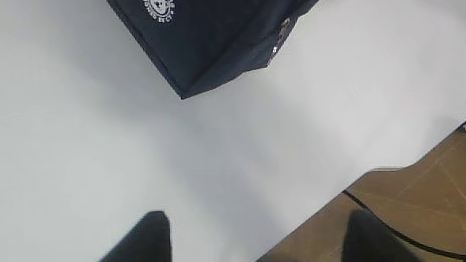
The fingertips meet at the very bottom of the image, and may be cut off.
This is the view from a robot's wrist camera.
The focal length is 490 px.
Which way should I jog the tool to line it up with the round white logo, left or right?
The answer is left.
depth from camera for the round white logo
Estimated at 427 millimeters.
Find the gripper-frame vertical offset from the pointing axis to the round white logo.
About 15 millimeters up.
